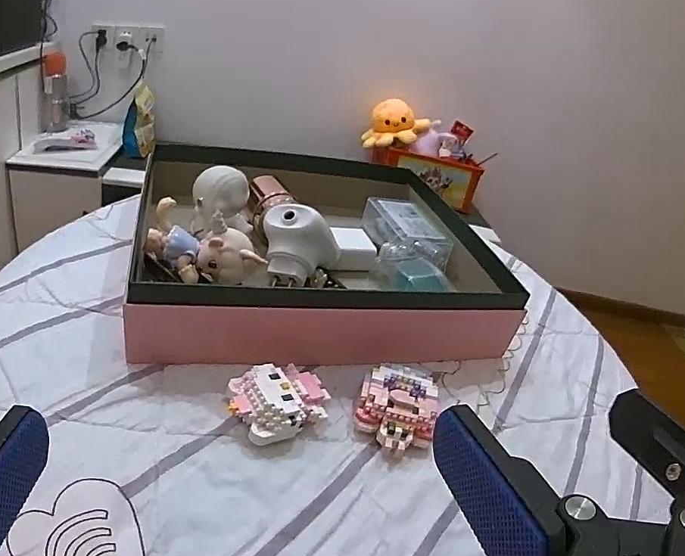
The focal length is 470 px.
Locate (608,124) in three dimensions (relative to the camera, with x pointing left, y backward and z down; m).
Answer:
(-1.108, -1.595, -0.592)

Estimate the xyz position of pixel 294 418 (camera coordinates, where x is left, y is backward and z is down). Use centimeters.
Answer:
(2.3, -23.5, 7.3)

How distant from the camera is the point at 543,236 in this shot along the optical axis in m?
1.84

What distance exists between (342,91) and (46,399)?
1.41 meters

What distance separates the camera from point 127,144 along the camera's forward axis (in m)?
1.25

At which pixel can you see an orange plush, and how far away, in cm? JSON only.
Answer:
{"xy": [396, 118], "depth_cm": 134.4}

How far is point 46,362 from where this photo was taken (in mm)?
230

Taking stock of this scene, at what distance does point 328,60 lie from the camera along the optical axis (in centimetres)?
137.8

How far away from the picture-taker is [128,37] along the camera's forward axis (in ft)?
4.01

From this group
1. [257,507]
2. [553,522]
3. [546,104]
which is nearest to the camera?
[553,522]

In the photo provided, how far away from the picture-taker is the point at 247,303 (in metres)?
0.26

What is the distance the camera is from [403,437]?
255 mm

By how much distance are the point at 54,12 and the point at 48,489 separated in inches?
61.75

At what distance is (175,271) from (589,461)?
1.068 ft

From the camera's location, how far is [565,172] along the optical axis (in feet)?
5.55

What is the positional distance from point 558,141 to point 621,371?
149.2 centimetres

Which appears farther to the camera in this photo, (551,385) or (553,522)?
(551,385)

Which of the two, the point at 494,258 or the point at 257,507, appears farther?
the point at 494,258
